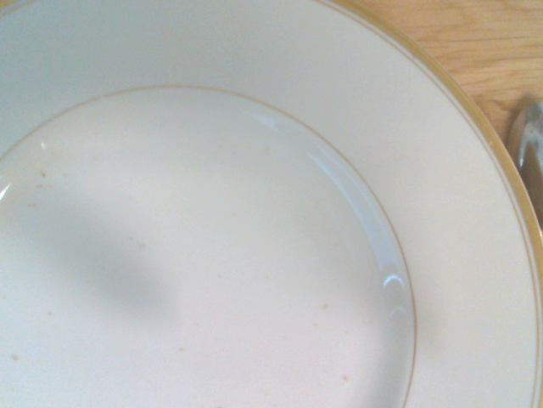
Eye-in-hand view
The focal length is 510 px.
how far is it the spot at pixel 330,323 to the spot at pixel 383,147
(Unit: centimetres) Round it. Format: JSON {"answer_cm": 6}
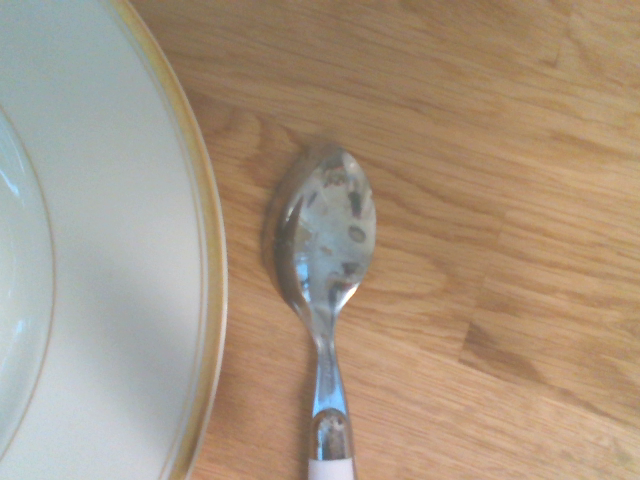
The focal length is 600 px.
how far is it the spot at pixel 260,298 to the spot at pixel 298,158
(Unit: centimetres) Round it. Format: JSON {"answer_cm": 4}
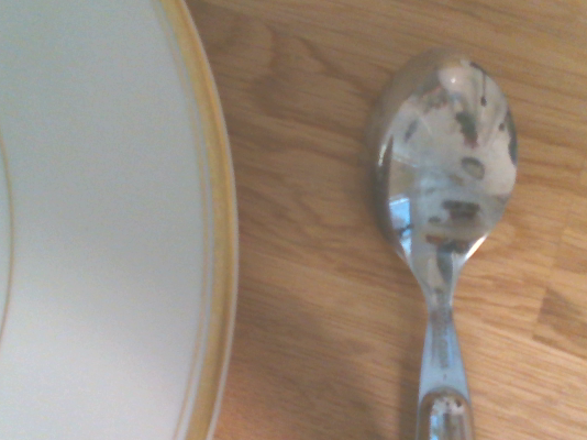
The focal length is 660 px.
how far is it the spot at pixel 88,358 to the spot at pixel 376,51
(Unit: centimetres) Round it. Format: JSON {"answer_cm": 10}
